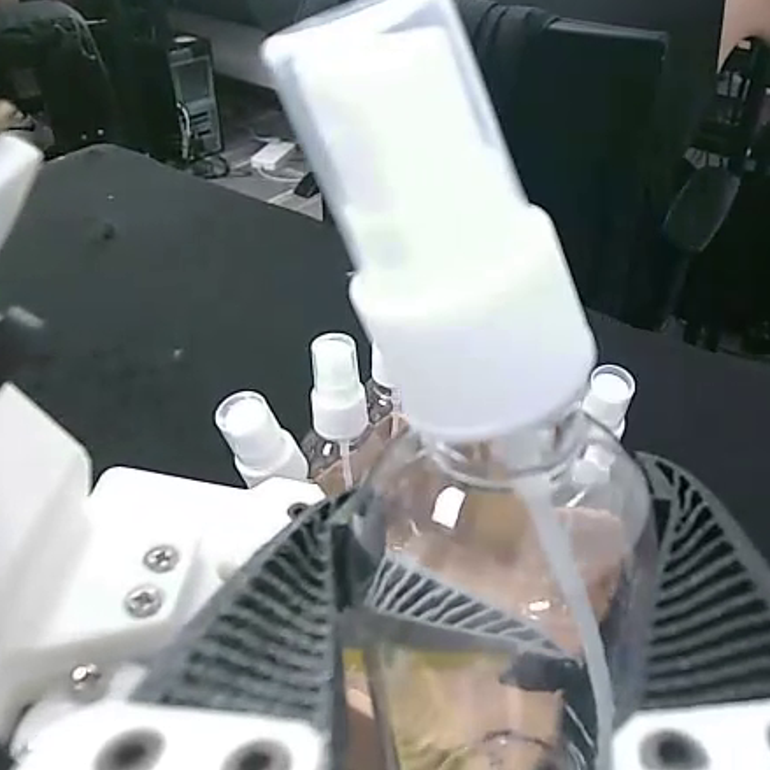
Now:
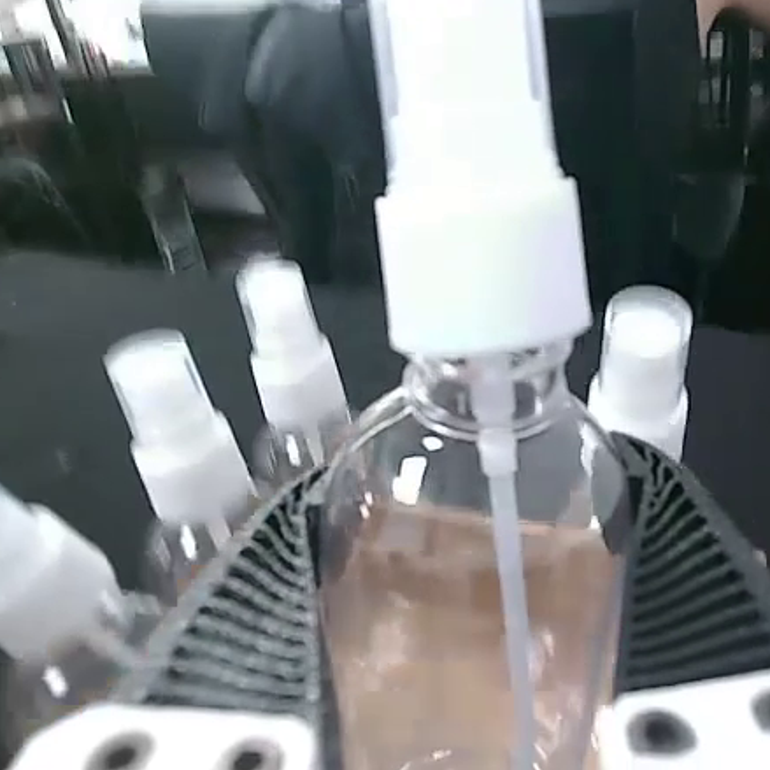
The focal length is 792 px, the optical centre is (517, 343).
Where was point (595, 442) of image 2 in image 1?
moved
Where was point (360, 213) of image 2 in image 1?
hidden
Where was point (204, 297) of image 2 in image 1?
[278, 225]
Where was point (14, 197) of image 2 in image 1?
[51, 41]
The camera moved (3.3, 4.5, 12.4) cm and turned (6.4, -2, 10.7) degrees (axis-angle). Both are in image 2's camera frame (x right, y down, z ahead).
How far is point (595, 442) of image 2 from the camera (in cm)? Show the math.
In image 1: it moved, so can't triangulate
Depth by eye ≈ 11.0 cm
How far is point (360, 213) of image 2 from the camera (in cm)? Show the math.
In image 1: hidden, so can't triangulate
Depth by eye ≈ 75.2 cm
